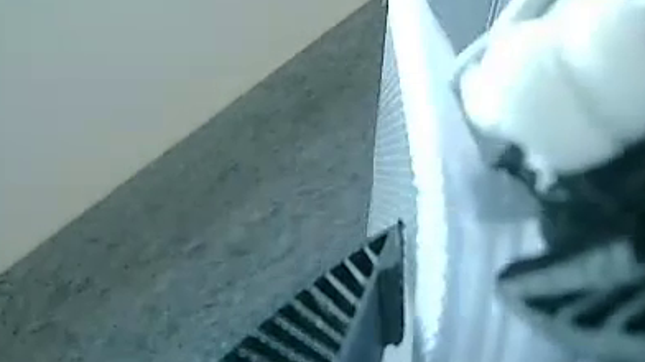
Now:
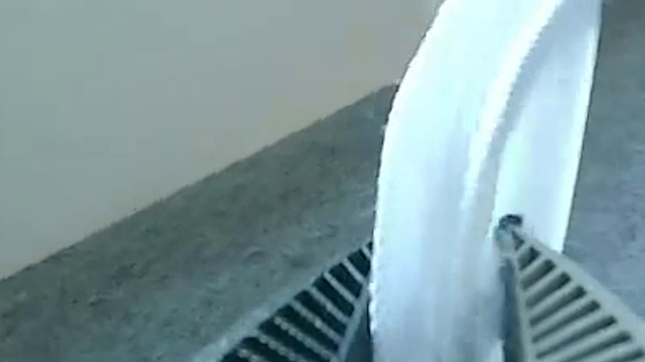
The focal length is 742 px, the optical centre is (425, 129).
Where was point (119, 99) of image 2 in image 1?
[25, 106]
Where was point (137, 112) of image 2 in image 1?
[48, 117]
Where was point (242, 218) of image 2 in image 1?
[181, 209]
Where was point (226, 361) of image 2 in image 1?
on the gripper
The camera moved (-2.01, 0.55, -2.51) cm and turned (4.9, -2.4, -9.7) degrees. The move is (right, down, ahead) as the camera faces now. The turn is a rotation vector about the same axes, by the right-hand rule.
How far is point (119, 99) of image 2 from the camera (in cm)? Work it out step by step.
Match in image 1: (25, 106)
Lens distortion: small
With the camera's turn undone = (25, 106) rotated by (-4.9, 2.4, 9.7) degrees = (69, 106)
Parallax in x = 69 − 119 = -50 px
Pixels from centre = 69 − 425 = -356 px
Depth = (focal length × move right − pixels from centre × move ahead) ÷ parallax = (742 × (-2.01) − (-356) × (-2.51)) ÷ (-50) = (-1491.42 − 893.56) ÷ (-50) = -2384.98 ÷ (-50) = 47.7 cm
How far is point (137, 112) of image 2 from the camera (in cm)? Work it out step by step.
Match in image 1: (48, 117)
Lens distortion: small
With the camera's turn undone = (48, 117) rotated by (-4.9, 2.4, 9.7) degrees = (89, 120)
Parallax in x = 89 − 137 = -48 px
Pixels from centre = 89 − 425 = -336 px
Depth = (focal length × move right − pixels from centre × move ahead) ÷ parallax = (742 × (-2.01) − (-336) × (-2.51)) ÷ (-48) = (-1491.42 − 843.36) ÷ (-48) = -2334.78 ÷ (-48) = 48.6 cm
